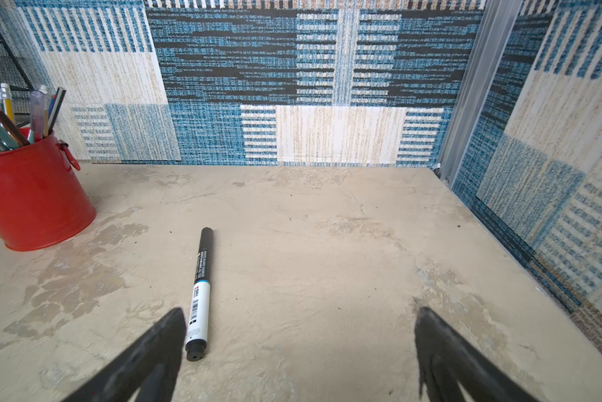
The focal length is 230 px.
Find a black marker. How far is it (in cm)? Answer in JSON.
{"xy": [198, 321], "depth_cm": 20.8}
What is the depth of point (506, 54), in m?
0.35
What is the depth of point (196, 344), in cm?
19.6
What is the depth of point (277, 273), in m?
0.27
